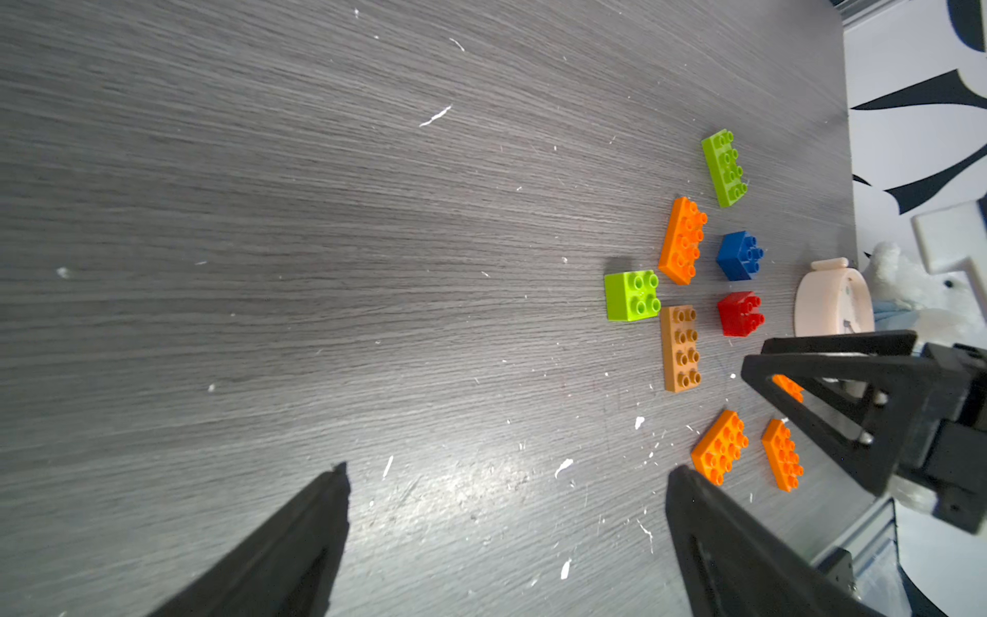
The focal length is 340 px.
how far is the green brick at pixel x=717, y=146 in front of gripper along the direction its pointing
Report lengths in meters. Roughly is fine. 0.28 meters
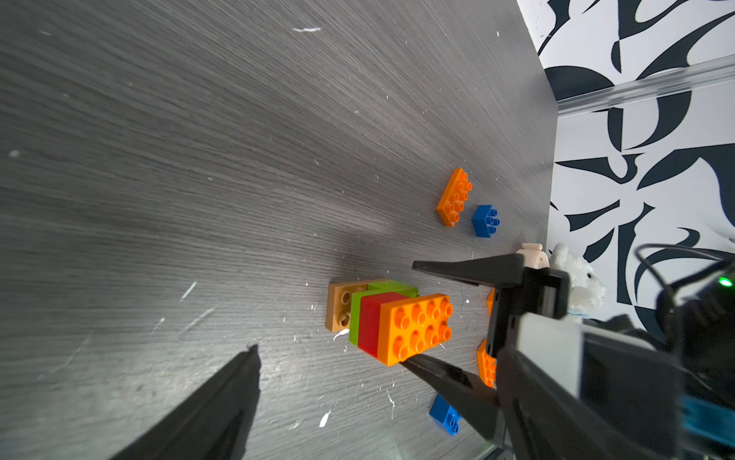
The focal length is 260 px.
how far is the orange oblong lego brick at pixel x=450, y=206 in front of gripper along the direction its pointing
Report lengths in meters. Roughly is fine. 0.21 meters
